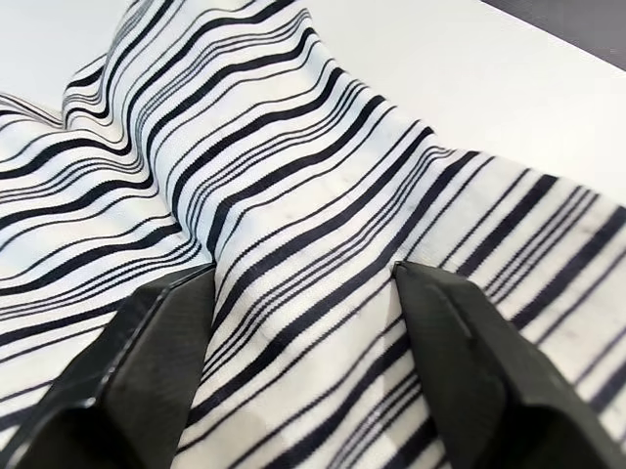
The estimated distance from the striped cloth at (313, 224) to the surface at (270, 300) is 0.03 m.
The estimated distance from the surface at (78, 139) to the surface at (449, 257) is 0.16 m.
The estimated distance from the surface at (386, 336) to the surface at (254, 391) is 0.04 m.
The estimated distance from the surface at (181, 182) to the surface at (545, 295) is 0.12 m.
